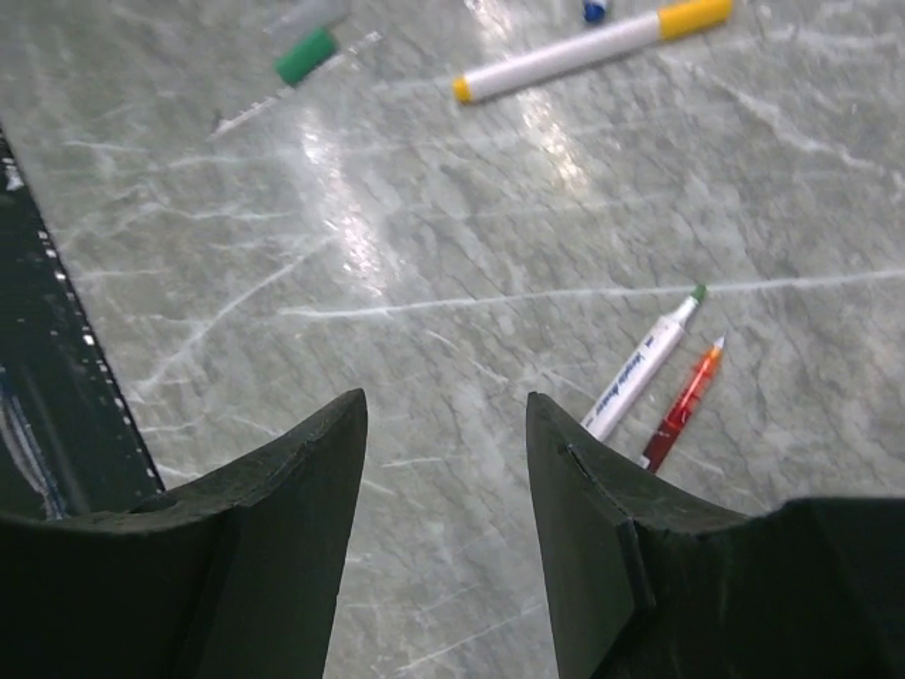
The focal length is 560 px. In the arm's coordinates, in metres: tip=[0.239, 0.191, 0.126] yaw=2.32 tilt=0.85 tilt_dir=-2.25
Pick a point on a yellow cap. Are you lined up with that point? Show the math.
Yellow cap: at (460, 88)
Going straight down, the gripper lands at: (495, 365)
Offset right in the picture ≈ -0.014 m
Offset up in the picture ≈ 0.127 m
Picture right, in the arm's axes = (cos(yaw), sin(yaw)) = (cos(2.32), sin(2.32)) = (-0.681, 0.732)
Picture up, in the arm's axes = (-sin(yaw), cos(yaw)) = (-0.732, -0.681)
Move = offset right · picture right + offset up · picture up = -0.014 · (-0.681, 0.732) + 0.127 · (-0.732, -0.681) = (-0.083, -0.097) m
Goal = tip + move = (0.239, 0.191) + (-0.083, -0.097) = (0.156, 0.094) m
Length of the move = √((-0.083)² + (-0.097)²) = 0.128 m
Lined up (within 0.02 m)? 0.128 ≥ 0.02, so no
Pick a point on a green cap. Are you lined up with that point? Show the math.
Green cap: at (316, 48)
Going straight down, the gripper lands at: (495, 365)
Offset right in the picture ≈ -0.086 m
Offset up in the picture ≈ 0.153 m
Picture right, in the arm's axes = (cos(yaw), sin(yaw)) = (cos(2.32), sin(2.32)) = (-0.681, 0.732)
Picture up, in the arm's axes = (-sin(yaw), cos(yaw)) = (-0.732, -0.681)
Move = offset right · picture right + offset up · picture up = -0.086 · (-0.681, 0.732) + 0.153 · (-0.732, -0.681) = (-0.053, -0.167) m
Goal = tip + move = (0.239, 0.191) + (-0.053, -0.167) = (0.186, 0.024) m
Length of the move = √((-0.053)² + (-0.167)²) = 0.175 m
Lined up (within 0.02 m)? 0.175 ≥ 0.02, so no
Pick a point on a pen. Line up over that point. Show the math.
Pen: at (680, 413)
Going straight down, the gripper lands at: (495, 365)
Offset right in the picture ≈ 0.083 m
Offset up in the picture ≈ -0.020 m
Picture right, in the arm's axes = (cos(yaw), sin(yaw)) = (cos(2.32), sin(2.32)) = (-0.681, 0.732)
Picture up, in the arm's axes = (-sin(yaw), cos(yaw)) = (-0.732, -0.681)
Move = offset right · picture right + offset up · picture up = 0.083 · (-0.681, 0.732) + (-0.020) · (-0.732, -0.681) = (-0.042, 0.074) m
Goal = tip + move = (0.239, 0.191) + (-0.042, 0.074) = (0.197, 0.265) m
Length of the move = √((-0.042)² + 0.074²) = 0.085 m
Lined up before moving (within 0.02 m)? 0.085 ≥ 0.02, so no
